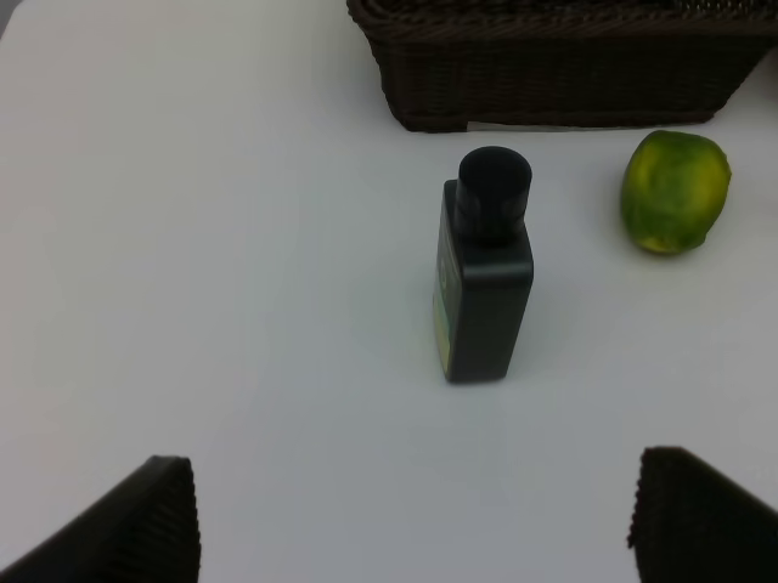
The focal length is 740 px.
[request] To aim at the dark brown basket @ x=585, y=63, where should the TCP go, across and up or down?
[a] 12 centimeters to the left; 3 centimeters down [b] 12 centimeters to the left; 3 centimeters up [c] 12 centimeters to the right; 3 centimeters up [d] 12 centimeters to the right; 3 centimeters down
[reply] c
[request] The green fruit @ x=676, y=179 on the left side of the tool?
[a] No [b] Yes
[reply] a
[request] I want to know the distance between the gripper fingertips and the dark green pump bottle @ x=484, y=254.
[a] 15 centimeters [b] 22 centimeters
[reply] b
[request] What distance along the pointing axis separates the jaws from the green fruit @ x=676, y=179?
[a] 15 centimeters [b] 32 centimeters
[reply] b
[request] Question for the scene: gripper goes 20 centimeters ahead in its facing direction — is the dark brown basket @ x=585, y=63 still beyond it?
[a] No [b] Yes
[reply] b
